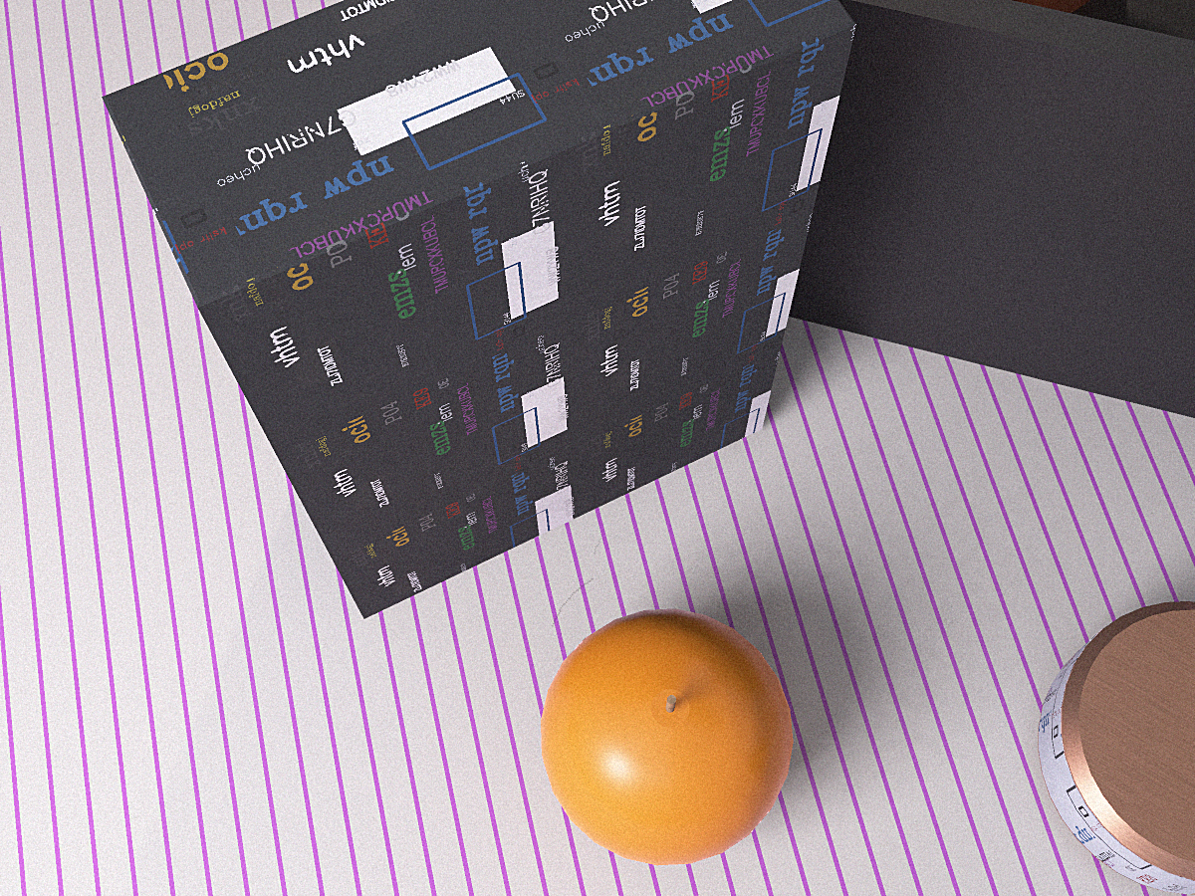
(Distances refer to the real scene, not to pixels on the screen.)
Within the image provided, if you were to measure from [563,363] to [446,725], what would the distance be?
5.71 inches

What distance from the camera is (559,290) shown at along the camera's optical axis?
14.14 inches

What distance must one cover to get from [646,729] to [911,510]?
146 millimetres

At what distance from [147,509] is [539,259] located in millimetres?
228

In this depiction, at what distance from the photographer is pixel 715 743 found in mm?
409

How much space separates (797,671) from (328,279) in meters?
0.241

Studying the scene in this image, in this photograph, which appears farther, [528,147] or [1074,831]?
[1074,831]

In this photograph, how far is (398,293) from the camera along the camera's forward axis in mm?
325

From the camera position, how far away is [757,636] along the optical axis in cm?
49.0

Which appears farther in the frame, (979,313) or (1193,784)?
(979,313)

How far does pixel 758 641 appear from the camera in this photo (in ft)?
1.605

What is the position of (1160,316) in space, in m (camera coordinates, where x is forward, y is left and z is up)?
(0.469, -0.178, 0.042)

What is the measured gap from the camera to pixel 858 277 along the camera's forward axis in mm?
499

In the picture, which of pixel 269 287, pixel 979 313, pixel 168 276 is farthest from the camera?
pixel 168 276

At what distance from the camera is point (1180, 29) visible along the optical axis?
58.2 cm

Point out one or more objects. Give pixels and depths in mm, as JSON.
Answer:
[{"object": "box", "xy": [492, 250], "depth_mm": 328}]

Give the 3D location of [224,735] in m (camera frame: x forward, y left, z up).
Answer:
(0.478, 0.120, -0.093)

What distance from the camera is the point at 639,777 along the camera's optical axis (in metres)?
0.408
